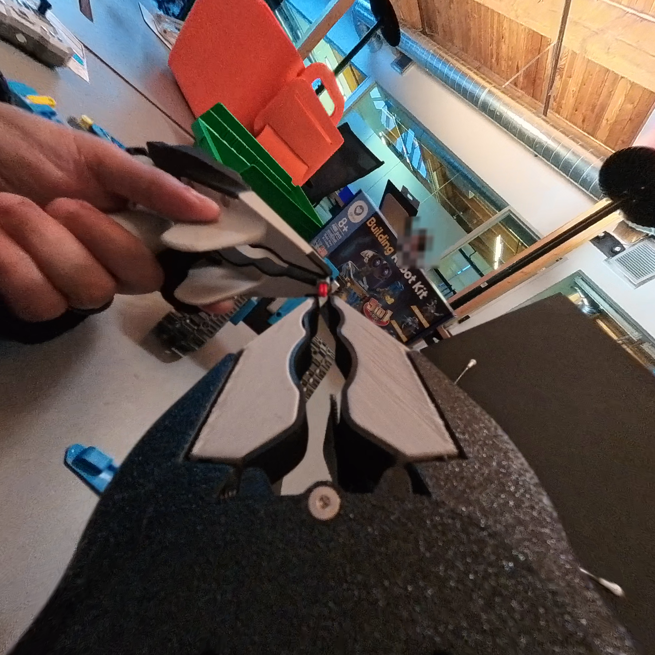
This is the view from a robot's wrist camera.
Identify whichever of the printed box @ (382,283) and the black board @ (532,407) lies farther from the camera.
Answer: printed box
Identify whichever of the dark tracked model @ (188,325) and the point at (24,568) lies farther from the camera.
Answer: dark tracked model @ (188,325)
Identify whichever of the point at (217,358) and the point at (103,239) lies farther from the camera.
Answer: point at (217,358)
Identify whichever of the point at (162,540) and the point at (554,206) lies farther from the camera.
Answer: point at (554,206)
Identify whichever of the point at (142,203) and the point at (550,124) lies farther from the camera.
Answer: point at (550,124)
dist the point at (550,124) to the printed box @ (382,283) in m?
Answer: 3.654
